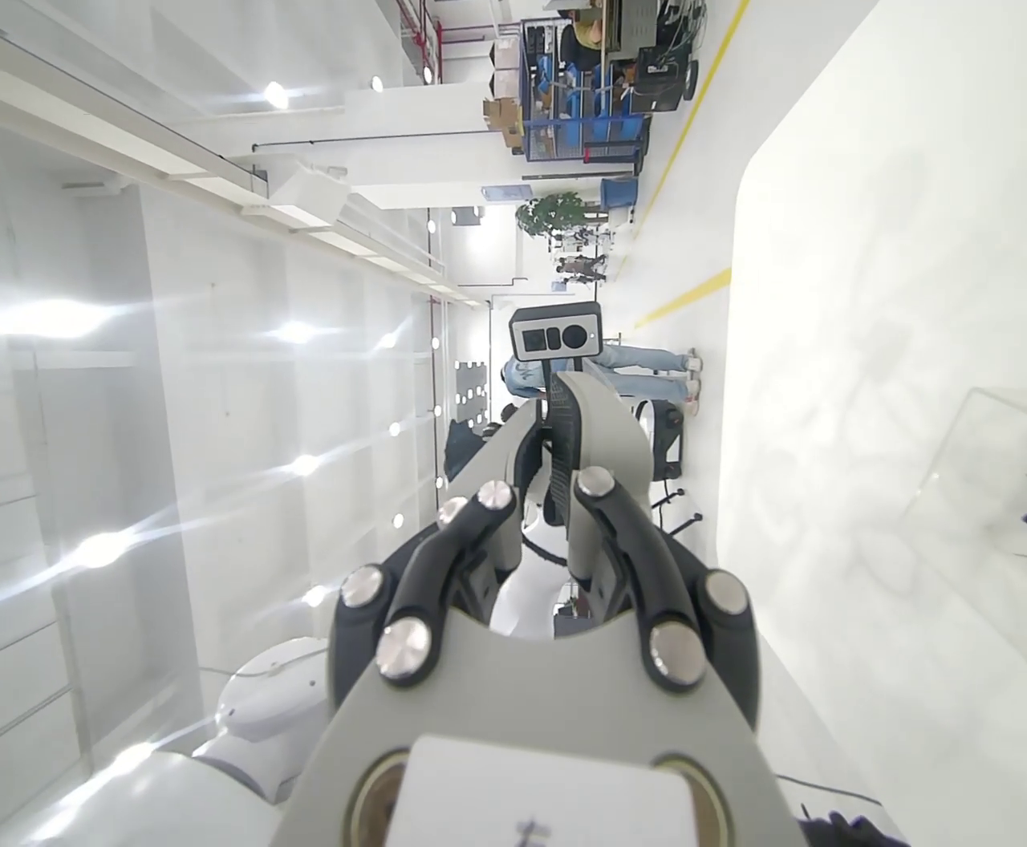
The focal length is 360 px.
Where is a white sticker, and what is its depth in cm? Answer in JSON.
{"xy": [465, 792], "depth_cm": 4.5}
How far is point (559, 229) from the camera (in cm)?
575.3
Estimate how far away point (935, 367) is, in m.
0.220
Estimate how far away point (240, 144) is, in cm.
468.2
